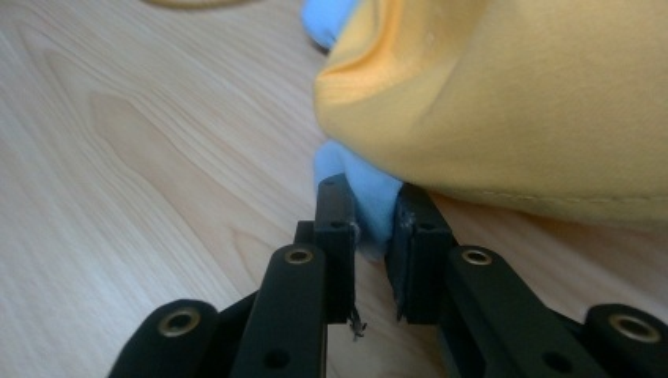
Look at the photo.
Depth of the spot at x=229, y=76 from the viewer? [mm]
roughly 189 mm
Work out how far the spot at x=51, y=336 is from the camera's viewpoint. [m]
roughly 0.124 m
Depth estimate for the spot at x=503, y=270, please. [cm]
roughly 6.7 cm
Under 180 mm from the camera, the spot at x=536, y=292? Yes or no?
yes
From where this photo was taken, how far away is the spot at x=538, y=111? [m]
roughly 0.066 m
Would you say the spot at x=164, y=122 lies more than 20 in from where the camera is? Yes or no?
no
